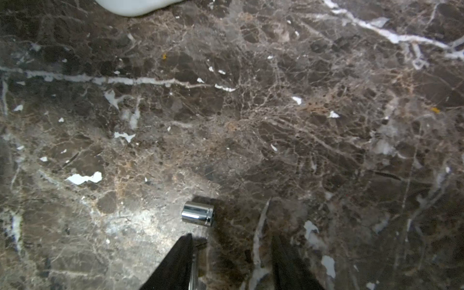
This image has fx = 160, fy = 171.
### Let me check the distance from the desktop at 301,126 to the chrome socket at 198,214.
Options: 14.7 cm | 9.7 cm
9.7 cm

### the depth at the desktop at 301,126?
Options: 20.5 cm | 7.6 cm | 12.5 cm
12.5 cm

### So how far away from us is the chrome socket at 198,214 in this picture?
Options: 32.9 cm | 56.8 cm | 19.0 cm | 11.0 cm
11.0 cm

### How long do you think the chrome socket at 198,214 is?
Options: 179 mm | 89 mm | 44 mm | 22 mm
22 mm

